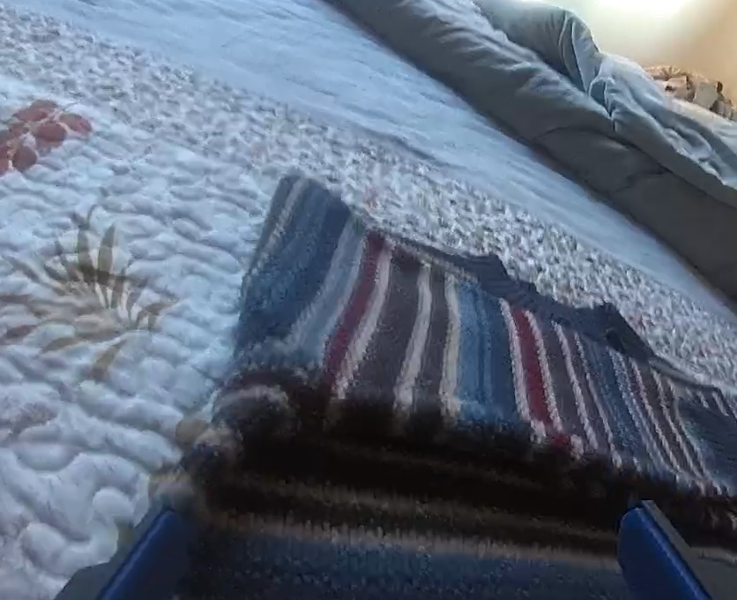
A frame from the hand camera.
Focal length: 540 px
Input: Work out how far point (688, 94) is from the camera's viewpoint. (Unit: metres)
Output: Roughly 1.569 metres.
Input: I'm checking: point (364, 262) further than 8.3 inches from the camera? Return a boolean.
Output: true
